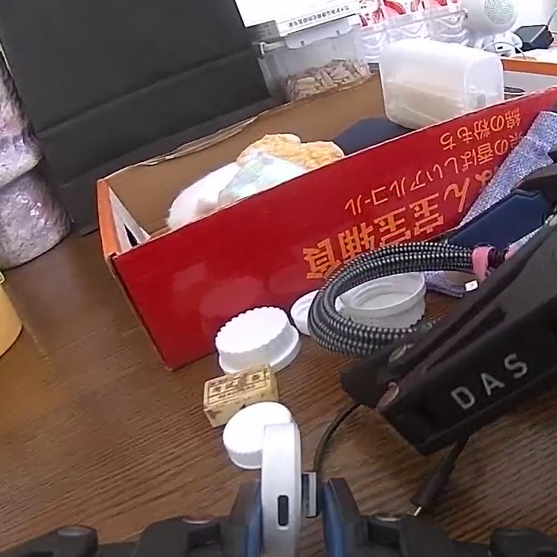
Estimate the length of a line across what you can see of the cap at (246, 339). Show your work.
Real size ≈ 4.0 cm
Edges: (215, 341), (298, 337)
Size in the image = √((298 - 215)² + (341 - 337)²) = 83 px
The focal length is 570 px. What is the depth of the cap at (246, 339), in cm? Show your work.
Depth = focal length · real size / size in the image = 570 · 4.0 / 83 = 27.5 cm
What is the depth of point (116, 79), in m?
0.538
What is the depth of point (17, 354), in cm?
39.2
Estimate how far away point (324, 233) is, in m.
0.285
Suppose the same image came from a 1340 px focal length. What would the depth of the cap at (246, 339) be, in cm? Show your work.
Depth = focal length · real size / size in the image = 1340 · 4.0 / 83 = 64.6 cm
